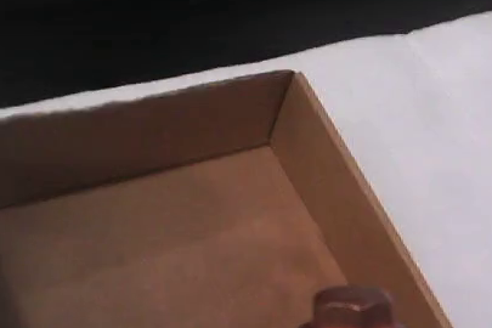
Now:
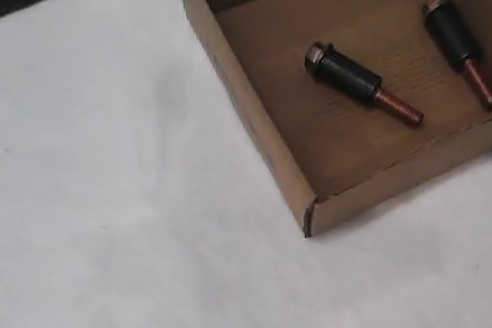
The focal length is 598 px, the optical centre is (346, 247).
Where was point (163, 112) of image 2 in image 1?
out of view
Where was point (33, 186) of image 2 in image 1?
out of view
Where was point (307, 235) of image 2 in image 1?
out of view
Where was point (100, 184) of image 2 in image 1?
out of view
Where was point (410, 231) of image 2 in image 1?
out of view
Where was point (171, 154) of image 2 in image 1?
out of view
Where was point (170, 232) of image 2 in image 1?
out of view
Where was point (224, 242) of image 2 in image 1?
out of view
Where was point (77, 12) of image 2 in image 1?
out of view
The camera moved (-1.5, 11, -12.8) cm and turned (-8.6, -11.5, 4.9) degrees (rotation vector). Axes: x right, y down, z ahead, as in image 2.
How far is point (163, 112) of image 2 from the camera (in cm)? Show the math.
Match in image 1: out of view, so can't triangulate
Depth ≈ 33.5 cm
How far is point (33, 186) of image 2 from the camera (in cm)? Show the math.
Match in image 1: out of view, so can't triangulate
Depth ≈ 31.7 cm
